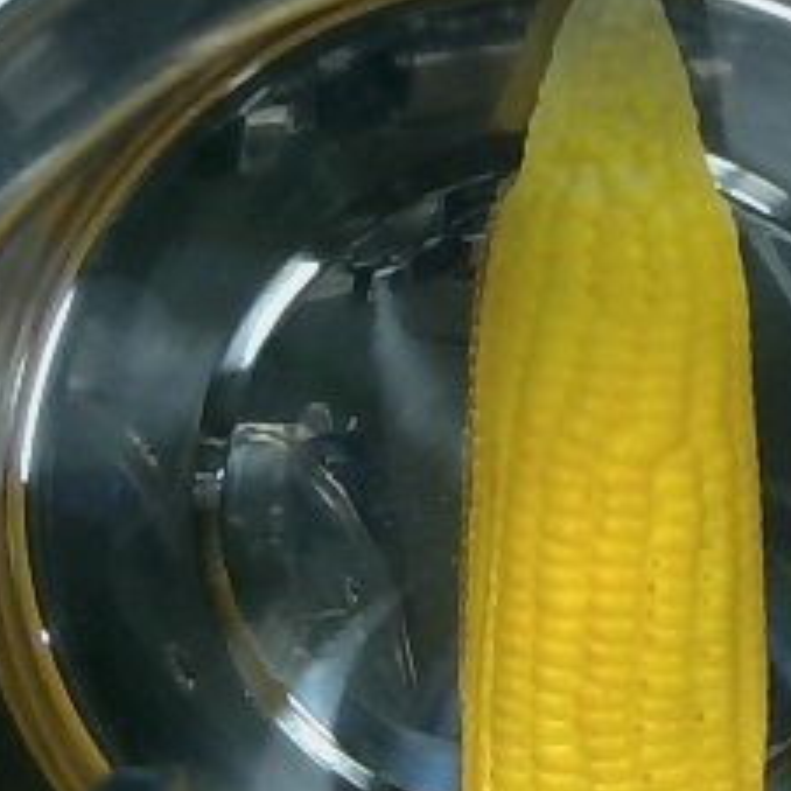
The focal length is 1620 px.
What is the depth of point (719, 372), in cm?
23.2
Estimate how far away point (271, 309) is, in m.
0.27
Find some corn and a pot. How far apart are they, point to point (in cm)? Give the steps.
Corn: at (617, 649), depth ~ 23.5 cm
Pot: at (64, 467), depth ~ 25.7 cm
Gap across the image ~ 9.0 cm
Depth gap = 25.7 - 23.5 = 2.2 cm
Straight-line distance = sqrt(gap across the image**2 + depth gap**2) = sqrt(9.0**2 + 2.2**2) = 9.3 cm
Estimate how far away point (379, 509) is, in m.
0.28
